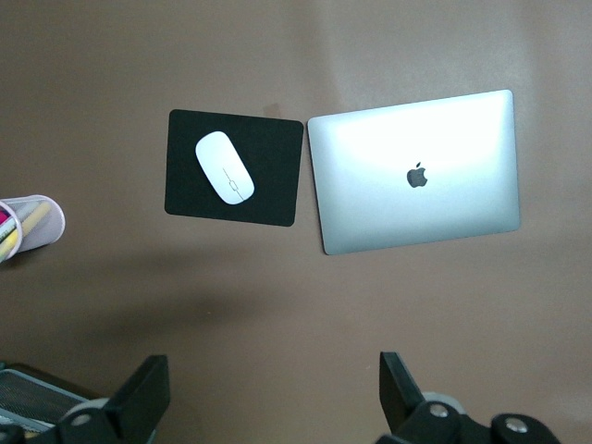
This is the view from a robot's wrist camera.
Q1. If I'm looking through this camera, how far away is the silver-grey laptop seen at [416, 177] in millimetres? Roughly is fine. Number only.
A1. 539

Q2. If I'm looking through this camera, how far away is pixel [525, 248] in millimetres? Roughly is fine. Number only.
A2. 555

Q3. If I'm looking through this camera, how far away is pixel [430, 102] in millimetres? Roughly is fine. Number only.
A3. 525

